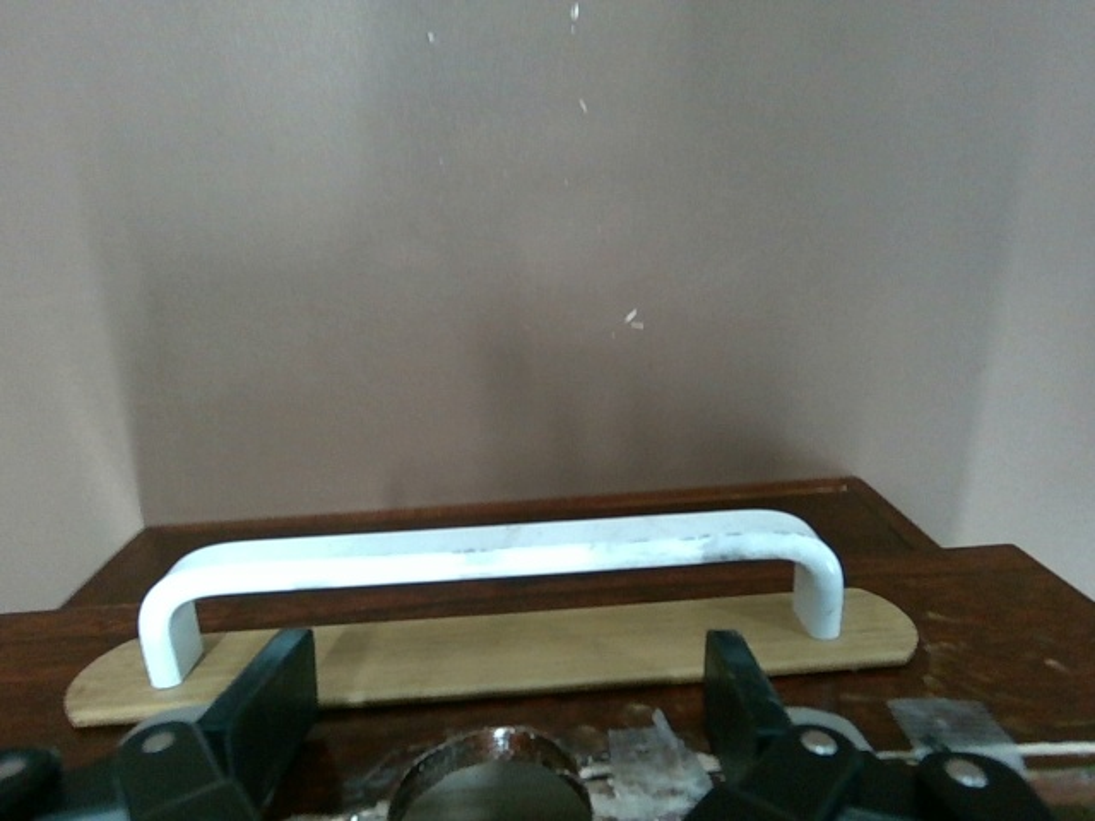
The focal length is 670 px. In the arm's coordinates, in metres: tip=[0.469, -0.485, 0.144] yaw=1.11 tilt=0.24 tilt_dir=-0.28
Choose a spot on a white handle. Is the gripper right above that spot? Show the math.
White handle: pixel (671, 539)
Where the gripper would land: (511, 668)
Error right in the image: about 0.039 m
Error up in the image: about 0.032 m
Image right, in the arm's axes = (cos(yaw), sin(yaw)) = (cos(1.11), sin(1.11)) = (0.445, 0.896)
Image up, in the arm's axes = (-sin(yaw), cos(yaw)) = (-0.896, 0.445)
Move = error right * image right + error up * image up = 0.039 * (0.445, 0.896) + 0.032 * (-0.896, 0.445) = (-0.011, 0.049) m
Goal = tip + move = (0.469, -0.485) + (-0.011, 0.049) = (0.458, -0.436) m
Distance to move = sqrt((-0.011)^2 + 0.049^2) = 0.050 m
Lined up (within 0.02 m)? 0.050 >= 0.02, so no
